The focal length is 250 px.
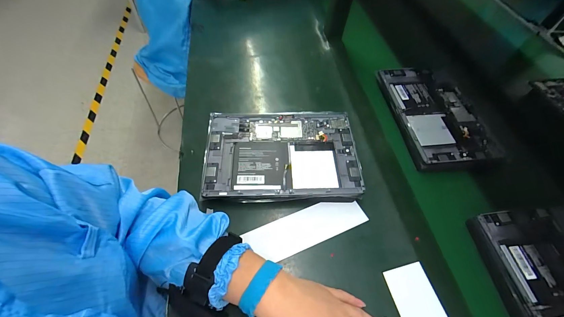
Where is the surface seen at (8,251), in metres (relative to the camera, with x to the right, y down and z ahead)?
(-0.194, 0.066, 0.181)

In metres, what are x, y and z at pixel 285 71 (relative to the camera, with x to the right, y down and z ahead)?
(0.008, -0.208, 0.609)

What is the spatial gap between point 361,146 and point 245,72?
1.058 ft

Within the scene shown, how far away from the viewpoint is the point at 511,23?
1.070m

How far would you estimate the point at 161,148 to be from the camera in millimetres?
1322

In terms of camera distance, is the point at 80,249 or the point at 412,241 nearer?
the point at 80,249

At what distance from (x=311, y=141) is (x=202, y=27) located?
19.59 inches

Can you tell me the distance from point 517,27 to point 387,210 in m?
1.224

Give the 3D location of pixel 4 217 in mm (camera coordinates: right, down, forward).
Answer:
(-196, 42, 179)

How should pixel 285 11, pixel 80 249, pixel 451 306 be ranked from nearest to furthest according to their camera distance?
pixel 80 249
pixel 451 306
pixel 285 11

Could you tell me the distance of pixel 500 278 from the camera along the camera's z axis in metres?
0.354

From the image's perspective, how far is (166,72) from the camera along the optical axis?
0.994m

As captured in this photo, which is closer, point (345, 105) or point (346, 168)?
point (346, 168)

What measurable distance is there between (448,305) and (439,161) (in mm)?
225

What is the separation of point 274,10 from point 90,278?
79.9 centimetres

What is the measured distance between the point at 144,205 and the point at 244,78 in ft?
1.236

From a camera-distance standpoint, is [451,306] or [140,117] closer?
[451,306]

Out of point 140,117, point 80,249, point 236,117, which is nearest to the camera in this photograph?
point 80,249

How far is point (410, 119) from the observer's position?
1.653 ft

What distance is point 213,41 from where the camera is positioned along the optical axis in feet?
2.205

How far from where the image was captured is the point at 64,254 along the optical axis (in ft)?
0.702

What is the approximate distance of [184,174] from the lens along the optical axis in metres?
0.437

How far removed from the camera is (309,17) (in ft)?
2.369
